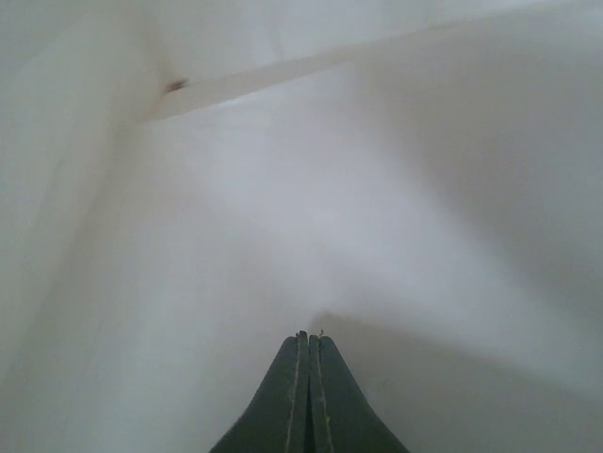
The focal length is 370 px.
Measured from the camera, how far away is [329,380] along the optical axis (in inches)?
2.75

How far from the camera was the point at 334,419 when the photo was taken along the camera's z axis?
5.8 cm

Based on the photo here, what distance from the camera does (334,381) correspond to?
0.227 feet
